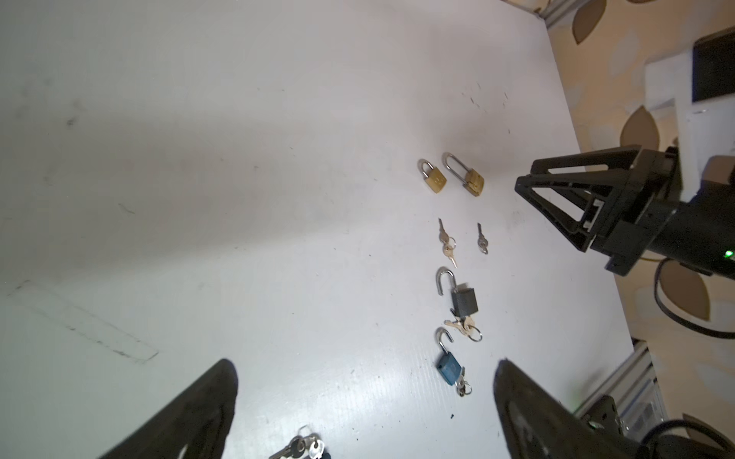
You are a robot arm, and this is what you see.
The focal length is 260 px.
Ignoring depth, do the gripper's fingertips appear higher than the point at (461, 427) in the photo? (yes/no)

yes

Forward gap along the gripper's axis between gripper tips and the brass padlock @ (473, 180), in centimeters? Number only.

29.3

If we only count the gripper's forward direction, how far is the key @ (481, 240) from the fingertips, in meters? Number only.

0.257

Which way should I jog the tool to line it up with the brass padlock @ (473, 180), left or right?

right

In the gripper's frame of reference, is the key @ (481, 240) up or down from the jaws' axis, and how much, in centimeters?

down by 8.9

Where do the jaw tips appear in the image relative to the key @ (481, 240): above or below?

below

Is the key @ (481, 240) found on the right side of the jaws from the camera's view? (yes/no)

yes

